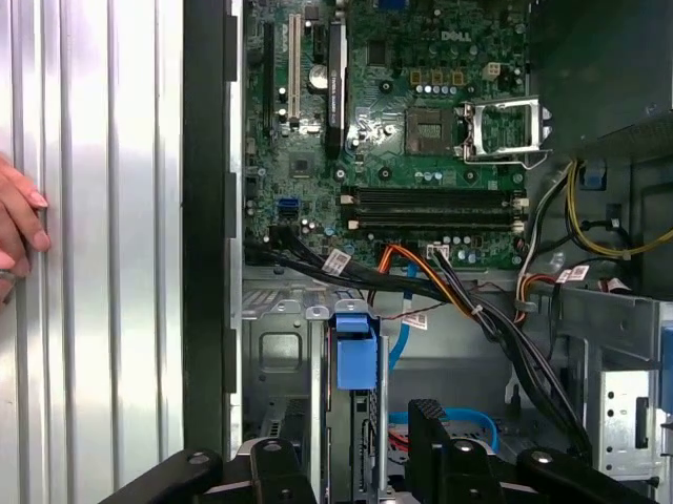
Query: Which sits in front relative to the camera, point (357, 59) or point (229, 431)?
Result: point (229, 431)
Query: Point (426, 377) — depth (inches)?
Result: 15.2
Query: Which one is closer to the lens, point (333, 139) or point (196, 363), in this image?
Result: point (196, 363)
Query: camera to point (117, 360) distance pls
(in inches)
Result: 14.5
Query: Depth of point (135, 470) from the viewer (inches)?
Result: 14.6
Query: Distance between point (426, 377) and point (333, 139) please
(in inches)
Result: 9.1
